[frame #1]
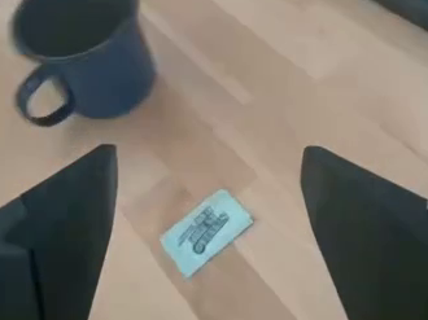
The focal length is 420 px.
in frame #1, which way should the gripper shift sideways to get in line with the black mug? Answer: left
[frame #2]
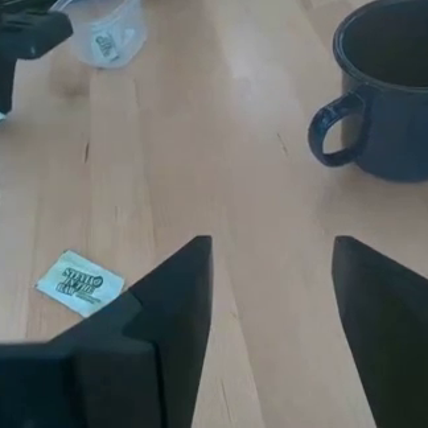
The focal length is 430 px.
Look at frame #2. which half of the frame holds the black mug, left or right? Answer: right
